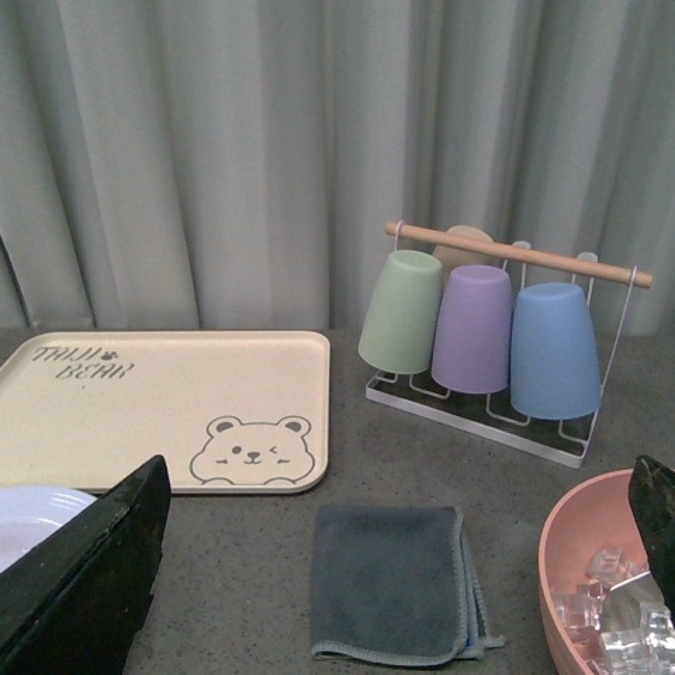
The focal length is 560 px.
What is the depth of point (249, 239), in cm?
68.6
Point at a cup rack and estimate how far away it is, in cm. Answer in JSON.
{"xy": [487, 415], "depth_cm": 57.1}
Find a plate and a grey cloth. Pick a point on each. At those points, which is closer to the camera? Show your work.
Plate: pixel (231, 404), depth ≈ 60.4 cm
Grey cloth: pixel (395, 596), depth ≈ 39.5 cm
Depths: 39.5 < 60.4
Closer to the camera: grey cloth
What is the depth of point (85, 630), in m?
0.07
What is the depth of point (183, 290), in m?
0.73
